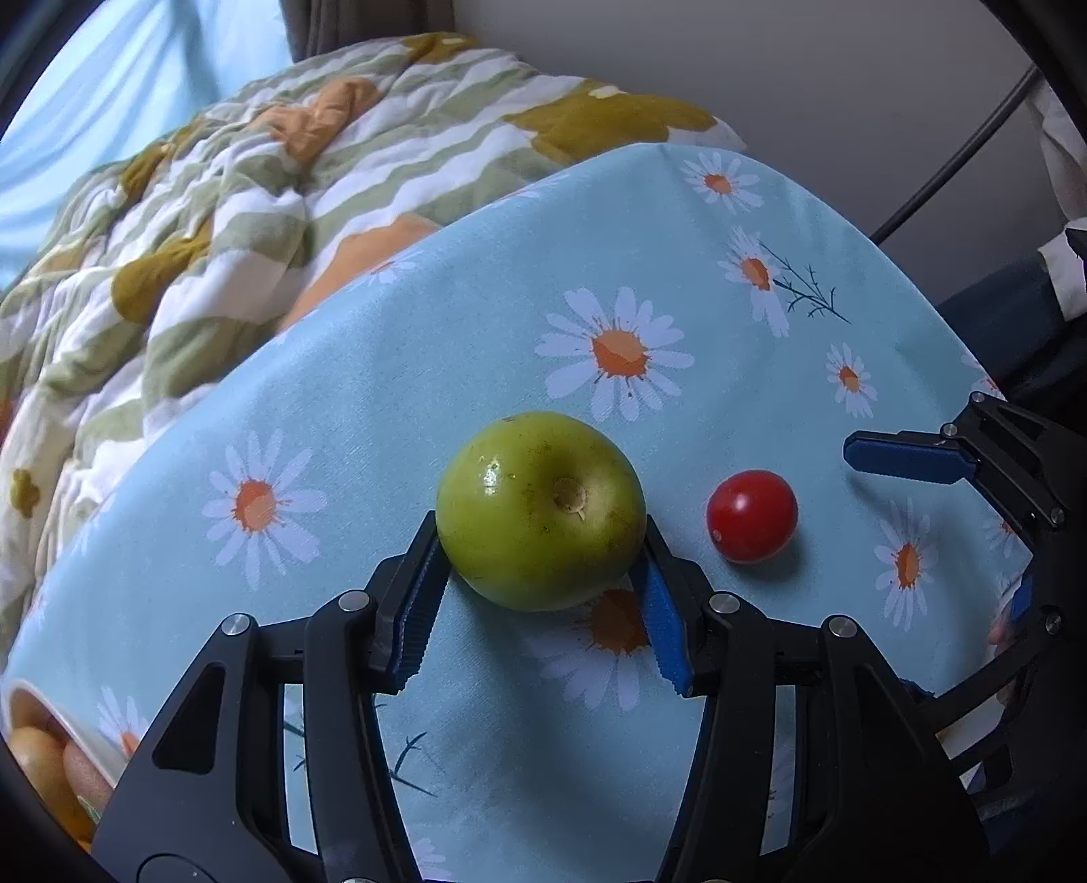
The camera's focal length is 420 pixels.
The green apple has a width of 49 millimeters.
Measured in 3D, the distance from the green apple at (541, 504) to the small red tomato at (753, 507) is 72 millimeters.
